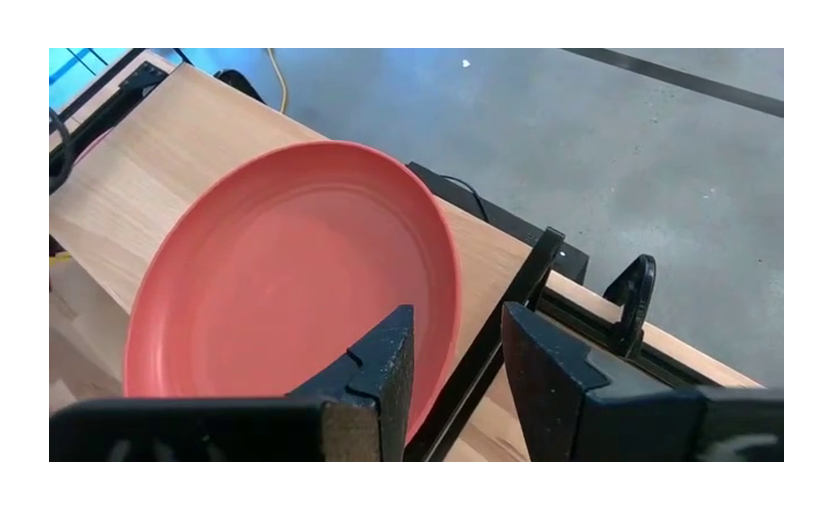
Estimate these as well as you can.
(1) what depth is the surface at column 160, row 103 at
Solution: About 14.1 inches.
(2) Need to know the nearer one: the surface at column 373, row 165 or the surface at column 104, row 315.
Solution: The surface at column 373, row 165.
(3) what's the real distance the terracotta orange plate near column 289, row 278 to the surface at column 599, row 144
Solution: About 57.9 inches.
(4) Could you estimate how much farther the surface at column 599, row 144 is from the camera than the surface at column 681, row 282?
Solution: About 9.0 inches.
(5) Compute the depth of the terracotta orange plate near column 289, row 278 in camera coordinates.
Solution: About 8.8 inches.
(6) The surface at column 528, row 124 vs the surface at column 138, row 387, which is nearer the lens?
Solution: The surface at column 138, row 387.
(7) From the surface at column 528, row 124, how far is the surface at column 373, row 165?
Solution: About 56.9 inches.
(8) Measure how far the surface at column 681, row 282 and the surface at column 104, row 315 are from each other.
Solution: About 55.8 inches.
